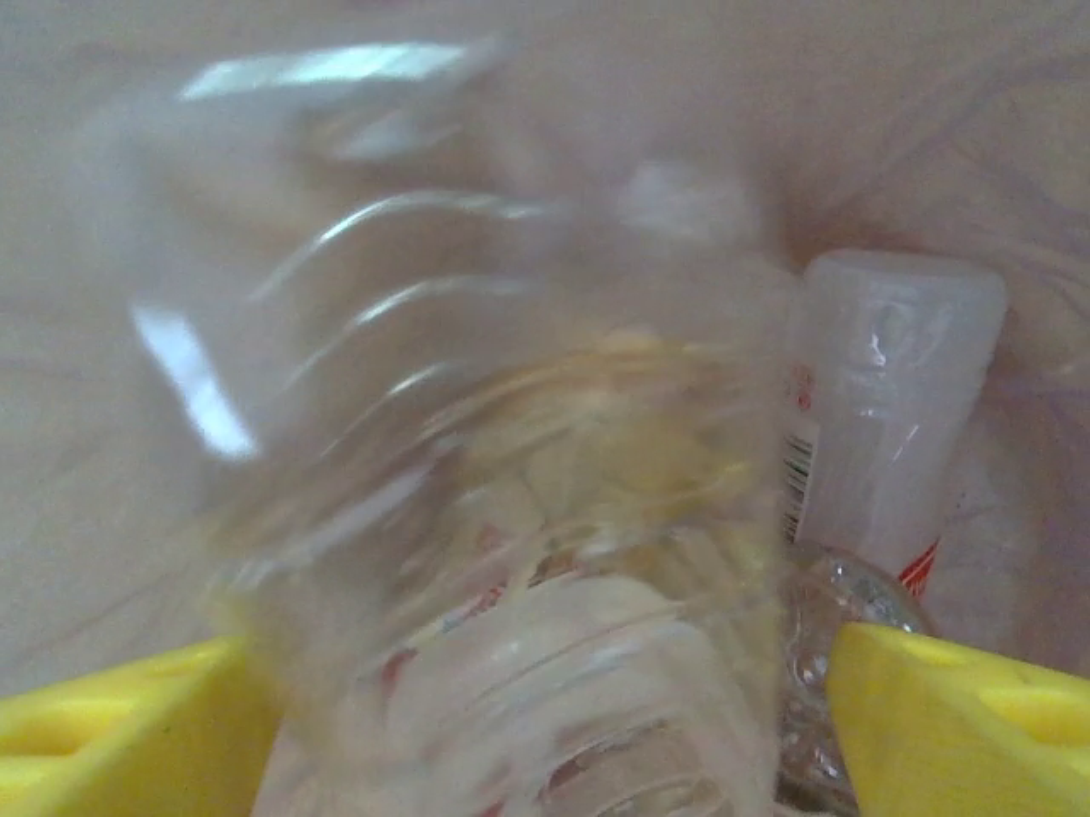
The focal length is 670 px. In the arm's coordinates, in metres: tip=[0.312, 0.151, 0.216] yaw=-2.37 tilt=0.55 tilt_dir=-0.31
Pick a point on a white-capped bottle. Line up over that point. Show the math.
White-capped bottle: at (894, 392)
Going straight down, the gripper lands at: (563, 650)
Offset right in the picture ≈ 0.066 m
Offset up in the picture ≈ 0.042 m
Picture right, in the arm's axes = (cos(yaw), sin(yaw)) = (cos(-2.37), sin(-2.37)) = (-0.717, -0.697)
Picture up, in the arm's axes = (-sin(yaw), cos(yaw)) = (0.697, -0.717)
Move = offset right * picture right + offset up * picture up = 0.066 * (-0.717, -0.697) + 0.042 * (0.697, -0.717) = (-0.018, -0.076) m
Goal = tip + move = (0.312, 0.151) + (-0.018, -0.076) = (0.294, 0.075) m
Length of the move = sqrt((-0.018)^2 + (-0.076)^2) = 0.078 m
Lined up already (within 0.02 m)? 0.078 >= 0.02, so no
